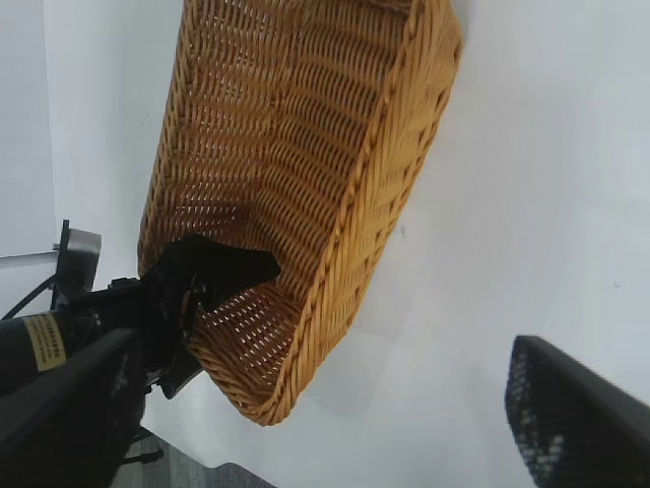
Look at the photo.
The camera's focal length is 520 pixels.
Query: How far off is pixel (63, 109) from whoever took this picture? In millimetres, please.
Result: 632 mm.
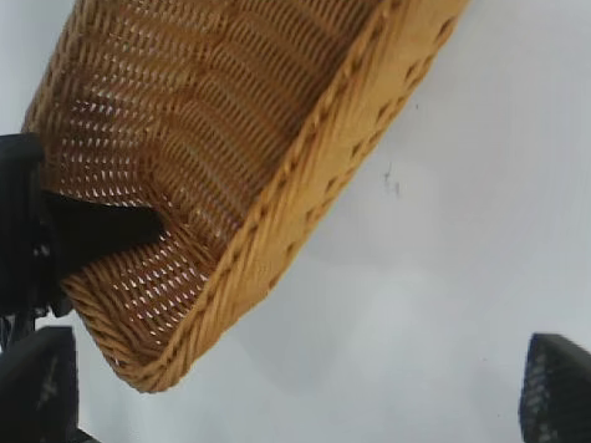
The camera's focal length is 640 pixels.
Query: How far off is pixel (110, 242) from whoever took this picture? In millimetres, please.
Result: 347 mm.
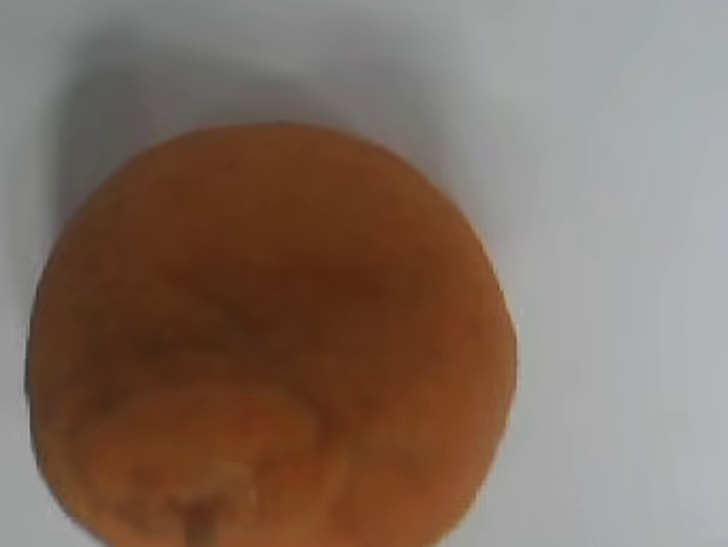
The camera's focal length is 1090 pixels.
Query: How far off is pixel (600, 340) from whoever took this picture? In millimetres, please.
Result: 206 mm.
